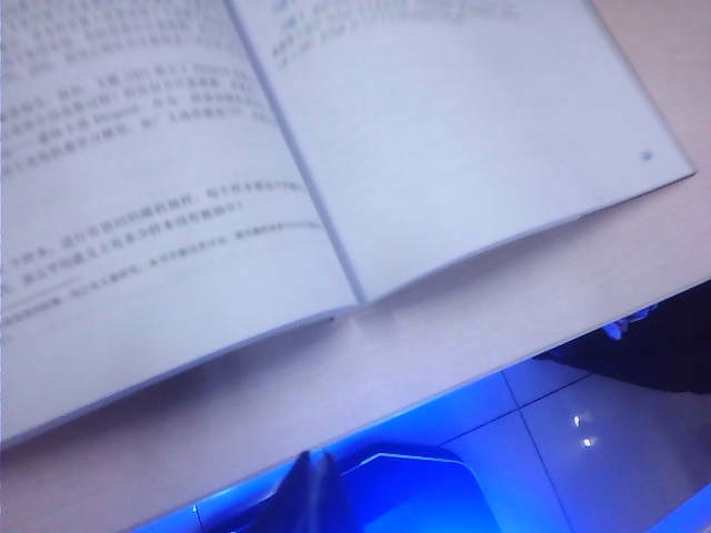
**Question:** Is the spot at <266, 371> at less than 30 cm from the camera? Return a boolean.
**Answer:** true

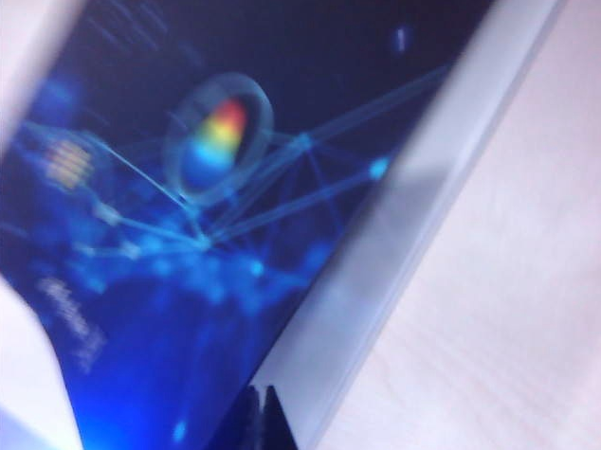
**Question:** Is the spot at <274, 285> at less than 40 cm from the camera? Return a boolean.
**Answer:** true

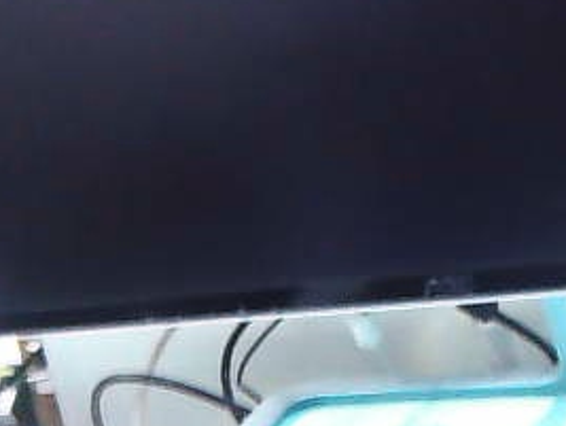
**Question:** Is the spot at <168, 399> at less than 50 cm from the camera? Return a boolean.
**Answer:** false

